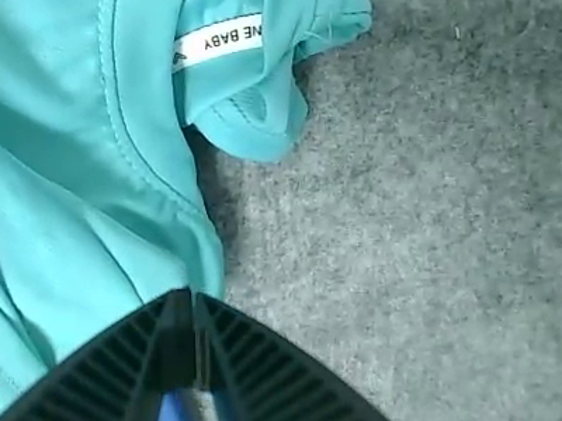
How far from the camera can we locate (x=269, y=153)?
208mm

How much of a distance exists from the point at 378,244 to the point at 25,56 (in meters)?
0.134

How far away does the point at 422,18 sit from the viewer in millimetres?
218

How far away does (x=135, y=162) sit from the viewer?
0.643ft

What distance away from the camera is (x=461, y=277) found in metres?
0.232

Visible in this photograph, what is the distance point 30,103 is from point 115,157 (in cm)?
3.1

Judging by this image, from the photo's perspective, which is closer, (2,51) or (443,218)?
(2,51)

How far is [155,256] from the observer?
7.45 inches

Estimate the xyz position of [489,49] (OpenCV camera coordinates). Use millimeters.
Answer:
(70, -54, 219)

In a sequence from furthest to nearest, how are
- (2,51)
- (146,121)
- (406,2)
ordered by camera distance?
(406,2), (146,121), (2,51)

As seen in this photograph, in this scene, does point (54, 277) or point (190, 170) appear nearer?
point (54, 277)

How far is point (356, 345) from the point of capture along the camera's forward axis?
0.778ft

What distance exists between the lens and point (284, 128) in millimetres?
196

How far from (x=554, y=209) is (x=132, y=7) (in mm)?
155

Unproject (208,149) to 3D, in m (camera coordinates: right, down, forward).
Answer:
(-0.026, -0.022, 0.228)

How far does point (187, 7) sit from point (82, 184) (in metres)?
0.062

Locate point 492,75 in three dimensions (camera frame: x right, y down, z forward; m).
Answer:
(0.071, -0.046, 0.220)

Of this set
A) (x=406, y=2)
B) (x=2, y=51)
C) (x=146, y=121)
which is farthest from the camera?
(x=406, y=2)

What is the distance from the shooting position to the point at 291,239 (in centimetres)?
23.3

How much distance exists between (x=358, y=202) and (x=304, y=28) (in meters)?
0.070

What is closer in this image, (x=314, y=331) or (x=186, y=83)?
(x=186, y=83)

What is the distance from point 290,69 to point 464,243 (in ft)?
0.293

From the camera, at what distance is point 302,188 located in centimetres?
23.0
